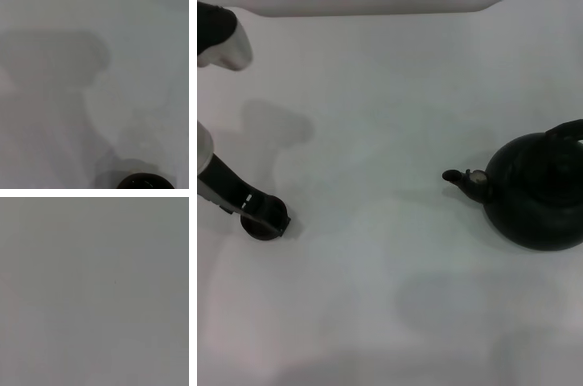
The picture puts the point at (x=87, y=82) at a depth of 22 cm.
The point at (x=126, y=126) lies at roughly 22 cm from the camera.
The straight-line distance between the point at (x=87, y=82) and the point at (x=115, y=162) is 7 cm.
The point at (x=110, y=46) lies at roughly 23 cm from the camera.
